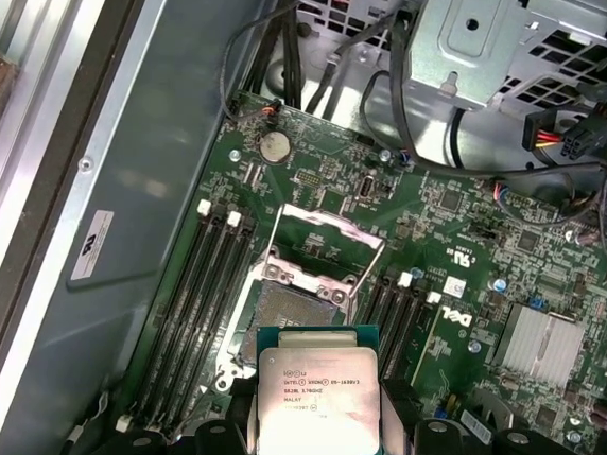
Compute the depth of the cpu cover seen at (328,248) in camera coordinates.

282 mm

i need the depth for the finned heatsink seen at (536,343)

271 mm

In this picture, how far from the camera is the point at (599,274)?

284 mm

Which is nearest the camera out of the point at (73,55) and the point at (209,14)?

The point at (209,14)

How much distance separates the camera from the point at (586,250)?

284 mm

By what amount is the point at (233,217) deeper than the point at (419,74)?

59 mm

